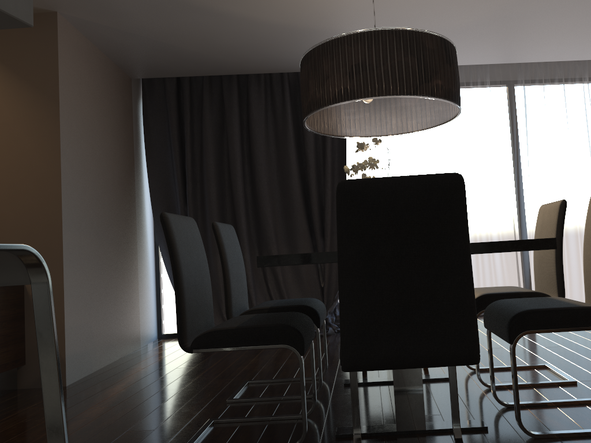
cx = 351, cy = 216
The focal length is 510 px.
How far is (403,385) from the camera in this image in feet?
6.82

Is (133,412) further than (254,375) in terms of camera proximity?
No

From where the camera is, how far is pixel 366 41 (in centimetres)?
222

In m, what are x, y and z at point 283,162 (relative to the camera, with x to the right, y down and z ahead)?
(-0.68, -0.53, 5.07)

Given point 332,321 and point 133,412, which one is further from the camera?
point 332,321

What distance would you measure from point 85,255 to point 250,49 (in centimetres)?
209

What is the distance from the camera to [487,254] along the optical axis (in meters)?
5.31

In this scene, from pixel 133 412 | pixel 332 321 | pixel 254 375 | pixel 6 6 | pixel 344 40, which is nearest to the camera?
pixel 6 6

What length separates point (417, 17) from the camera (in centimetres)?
387

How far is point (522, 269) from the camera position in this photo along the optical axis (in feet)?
17.6

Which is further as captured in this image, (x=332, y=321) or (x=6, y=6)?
(x=332, y=321)

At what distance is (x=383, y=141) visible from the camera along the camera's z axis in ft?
17.4

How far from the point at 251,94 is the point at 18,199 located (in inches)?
92.5

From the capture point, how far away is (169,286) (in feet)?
17.0

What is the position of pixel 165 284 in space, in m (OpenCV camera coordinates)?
(-1.89, 0.70, 5.18)

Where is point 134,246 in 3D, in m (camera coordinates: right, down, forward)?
(-1.97, 0.27, 4.61)

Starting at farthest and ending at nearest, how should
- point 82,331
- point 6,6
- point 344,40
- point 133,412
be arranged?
1. point 82,331
2. point 133,412
3. point 344,40
4. point 6,6

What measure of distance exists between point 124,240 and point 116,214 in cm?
27

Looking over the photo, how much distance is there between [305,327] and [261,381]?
43.5 inches

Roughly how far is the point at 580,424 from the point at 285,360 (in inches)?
84.6

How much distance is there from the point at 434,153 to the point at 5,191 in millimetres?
3774

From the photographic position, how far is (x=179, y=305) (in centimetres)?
201

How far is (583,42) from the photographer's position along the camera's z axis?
4.57m
